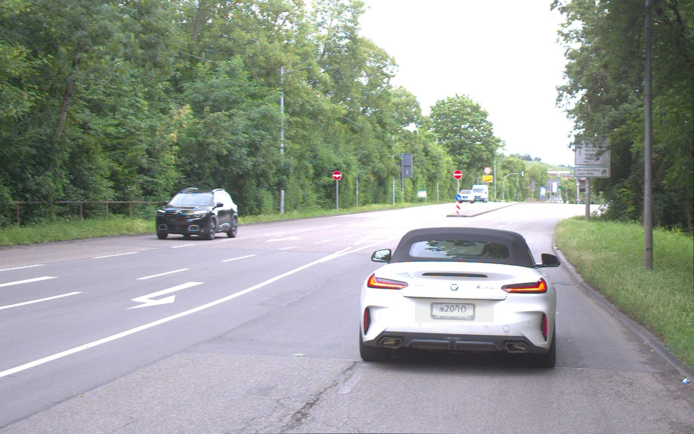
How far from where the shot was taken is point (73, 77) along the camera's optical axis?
1675 inches

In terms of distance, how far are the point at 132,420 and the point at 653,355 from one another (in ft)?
21.7

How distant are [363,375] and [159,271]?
1437 cm

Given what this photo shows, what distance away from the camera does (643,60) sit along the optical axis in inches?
982

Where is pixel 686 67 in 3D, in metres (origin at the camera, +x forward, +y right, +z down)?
(29.71, 8.20, -3.47)

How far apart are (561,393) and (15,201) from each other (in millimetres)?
28448

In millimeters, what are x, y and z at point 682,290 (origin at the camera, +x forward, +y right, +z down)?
(17363, 4733, 1092)

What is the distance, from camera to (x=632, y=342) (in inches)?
564

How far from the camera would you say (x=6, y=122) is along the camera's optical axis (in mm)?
32519

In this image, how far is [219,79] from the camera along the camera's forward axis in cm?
5707

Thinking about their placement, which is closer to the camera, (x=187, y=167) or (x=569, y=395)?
(x=569, y=395)

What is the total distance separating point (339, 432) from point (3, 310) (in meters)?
9.43

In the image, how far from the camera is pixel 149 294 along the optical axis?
64.7 feet

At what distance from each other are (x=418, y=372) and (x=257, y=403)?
231 centimetres

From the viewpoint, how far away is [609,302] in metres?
20.3

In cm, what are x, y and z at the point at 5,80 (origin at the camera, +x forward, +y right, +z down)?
(3286, -900, -347)

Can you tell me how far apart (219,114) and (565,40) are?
21.0 m

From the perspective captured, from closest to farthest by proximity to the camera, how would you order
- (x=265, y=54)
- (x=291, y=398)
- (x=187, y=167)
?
1. (x=291, y=398)
2. (x=187, y=167)
3. (x=265, y=54)

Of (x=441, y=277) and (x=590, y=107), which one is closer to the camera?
(x=441, y=277)

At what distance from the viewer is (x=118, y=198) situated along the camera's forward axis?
4536 centimetres

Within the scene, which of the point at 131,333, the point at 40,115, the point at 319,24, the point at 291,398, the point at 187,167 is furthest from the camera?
the point at 319,24

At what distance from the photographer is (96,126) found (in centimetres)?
4743
